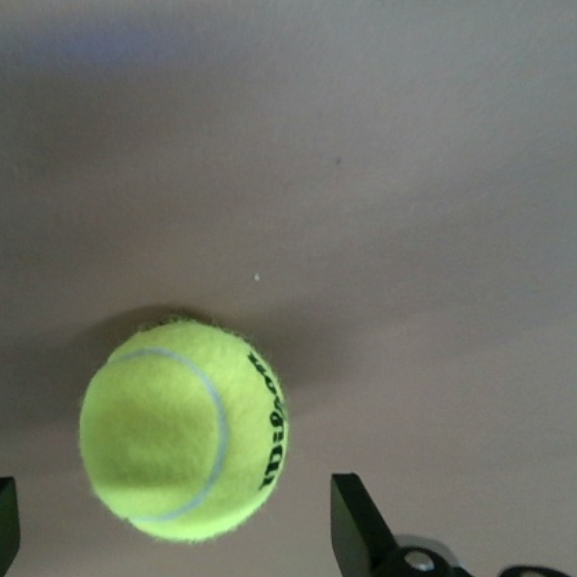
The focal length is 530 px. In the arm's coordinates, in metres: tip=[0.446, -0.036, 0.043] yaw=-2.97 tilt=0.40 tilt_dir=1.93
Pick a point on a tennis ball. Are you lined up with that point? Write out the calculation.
Tennis ball: at (183, 428)
Where the gripper would land: (174, 485)
Offset right in the image ≈ 0.004 m
Offset up in the image ≈ 0.024 m
Image right, in the arm's axes = (cos(yaw), sin(yaw)) = (cos(-2.97), sin(-2.97)) = (-0.985, -0.171)
Image up, in the arm's axes = (-sin(yaw), cos(yaw)) = (0.171, -0.985)
Move = offset right × image right + offset up × image up = 0.004 × (-0.985, -0.171) + 0.024 × (0.171, -0.985) = (0.000, -0.024) m
Goal = tip + move = (0.446, -0.036) + (0.000, -0.024) = (0.446, -0.060) m
Distance to move = √(0.000² + (-0.024)²) = 0.024 m
Lined up (within 0.02 m)? 0.024 ≥ 0.02, so no
